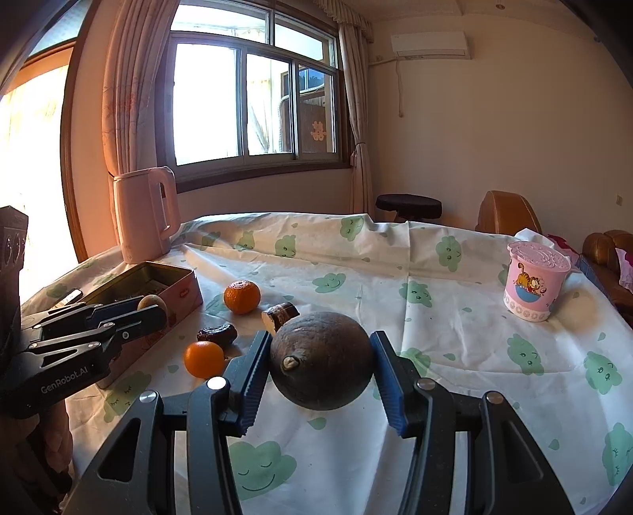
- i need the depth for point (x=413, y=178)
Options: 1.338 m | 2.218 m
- 2.218 m
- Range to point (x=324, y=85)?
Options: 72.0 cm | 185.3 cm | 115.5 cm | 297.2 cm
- 185.3 cm
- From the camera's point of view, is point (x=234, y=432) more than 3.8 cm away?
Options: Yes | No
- Yes
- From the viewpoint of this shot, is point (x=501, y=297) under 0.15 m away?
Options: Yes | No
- No
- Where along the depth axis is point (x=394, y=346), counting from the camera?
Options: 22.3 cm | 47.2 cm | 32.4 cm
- 22.3 cm
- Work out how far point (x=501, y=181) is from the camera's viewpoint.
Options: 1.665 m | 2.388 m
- 1.665 m
